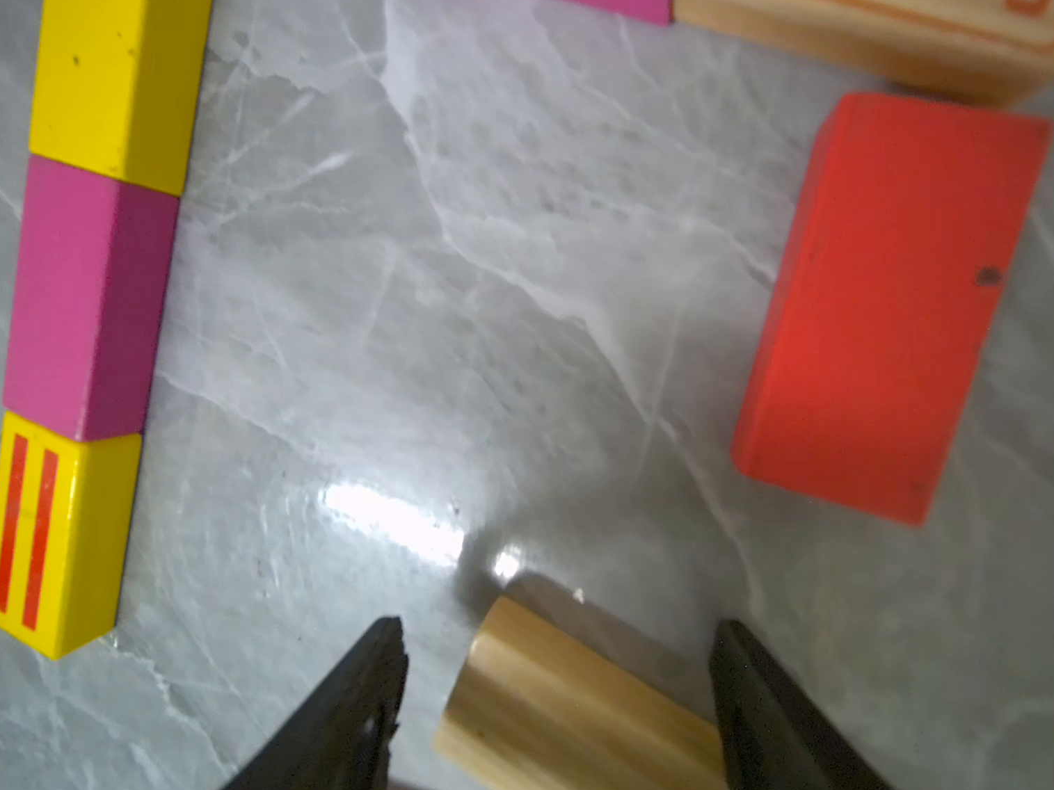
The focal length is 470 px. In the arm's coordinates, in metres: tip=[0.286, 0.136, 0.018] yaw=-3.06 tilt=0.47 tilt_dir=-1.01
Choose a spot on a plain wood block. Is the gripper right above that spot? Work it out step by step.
Plain wood block: pixel (568, 709)
Going straight down, the gripper lands at: (564, 637)
Error right in the image: about 0.003 m
Error up in the image: about -0.009 m
Image right, in the arm's axes = (cos(yaw), sin(yaw)) = (cos(-3.06), sin(-3.06)) = (-0.997, -0.082)
Image up, in the arm's axes = (-sin(yaw), cos(yaw)) = (0.082, -0.997)
Move = error right * image right + error up * image up = 0.003 * (-0.997, -0.082) + (-0.009) * (0.082, -0.997) = (-0.004, 0.009) m
Target = tip + move = (0.286, 0.136) + (-0.004, 0.009) = (0.282, 0.145) m
Distance to move = sqrt((-0.004)^2 + 0.009^2) = 0.010 m
Lined up (within 0.02 m)? 0.010 < 0.02, so yes
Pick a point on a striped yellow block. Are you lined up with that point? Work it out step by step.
Striped yellow block: pixel (62, 535)
Going straight down, the gripper lands at: (564, 637)
Error right in the image: about -0.128 m
Error up in the image: about 0.012 m
Image right, in the arm's axes = (cos(yaw), sin(yaw)) = (cos(-3.06), sin(-3.06)) = (-0.997, -0.082)
Image up, in the arm's axes = (-sin(yaw), cos(yaw)) = (0.082, -0.997)
Move = error right * image right + error up * image up = -0.128 * (-0.997, -0.082) + 0.012 * (0.082, -0.997) = (0.129, -0.001) m
Target = tip + move = (0.286, 0.136) + (0.129, -0.001) = (0.415, 0.135) m
Distance to move = sqrt(0.129^2 + (-0.001)^2) = 0.129 m
Lined up (within 0.02 m)? 0.129 >= 0.02, so no
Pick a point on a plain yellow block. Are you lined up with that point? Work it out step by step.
Plain yellow block: pixel (120, 64)
Going straight down, the gripper lands at: (564, 637)
Error right in the image: about -0.099 m
Error up in the image: about 0.114 m
Image right, in the arm's axes = (cos(yaw), sin(yaw)) = (cos(-3.06), sin(-3.06)) = (-0.997, -0.082)
Image up, in the arm's axes = (-sin(yaw), cos(yaw)) = (0.082, -0.997)
Move = error right * image right + error up * image up = -0.099 * (-0.997, -0.082) + 0.114 * (0.082, -0.997) = (0.108, -0.106) m
Target = tip + move = (0.286, 0.136) + (0.108, -0.106) = (0.394, 0.030) m
Distance to move = sqrt(0.108^2 + (-0.106)^2) = 0.151 m
Lined up (within 0.02 m)? 0.151 >= 0.02, so no
